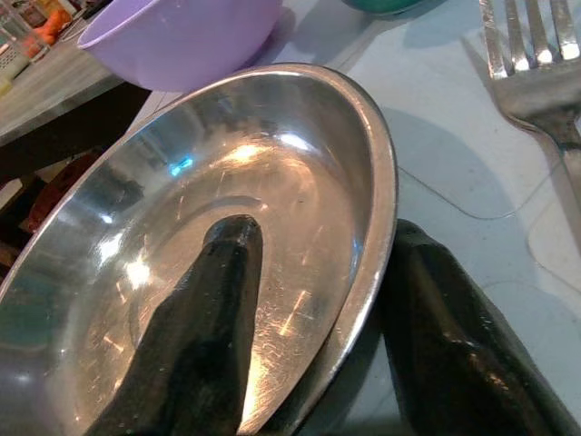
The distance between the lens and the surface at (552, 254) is 8 cm.
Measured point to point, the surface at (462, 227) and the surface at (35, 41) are 113 cm apart.
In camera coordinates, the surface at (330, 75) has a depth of 13 cm.
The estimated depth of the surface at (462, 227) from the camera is 9 cm.
